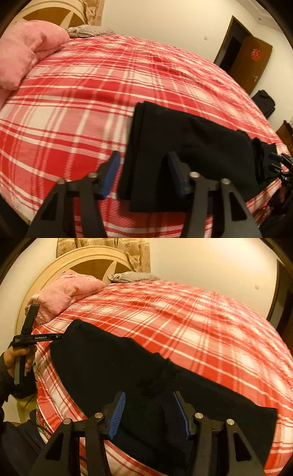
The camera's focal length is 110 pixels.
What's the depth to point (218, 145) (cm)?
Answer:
~13 cm
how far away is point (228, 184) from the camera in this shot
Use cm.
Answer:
~5 cm
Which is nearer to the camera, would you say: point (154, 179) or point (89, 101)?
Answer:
Point (154, 179)
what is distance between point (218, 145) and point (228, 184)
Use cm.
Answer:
~9 cm
